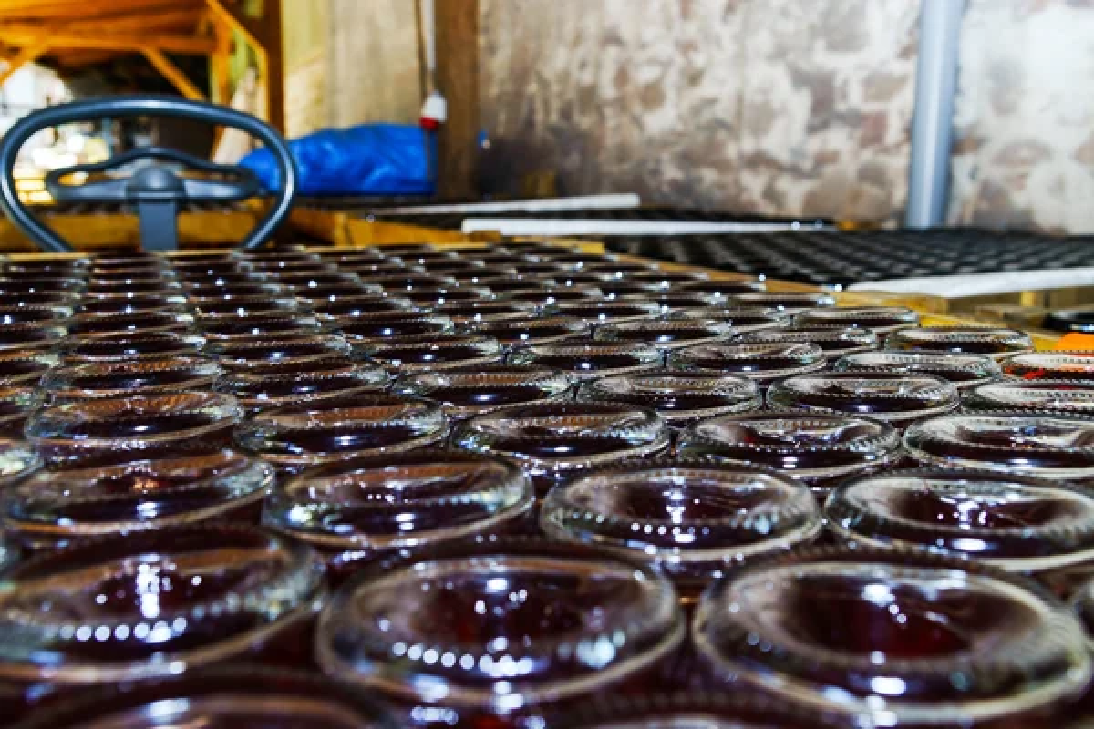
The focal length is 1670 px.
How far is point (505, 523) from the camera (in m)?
0.477
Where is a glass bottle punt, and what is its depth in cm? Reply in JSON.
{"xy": [682, 516], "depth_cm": 48.2}
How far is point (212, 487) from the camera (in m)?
0.485
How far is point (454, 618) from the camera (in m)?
0.457
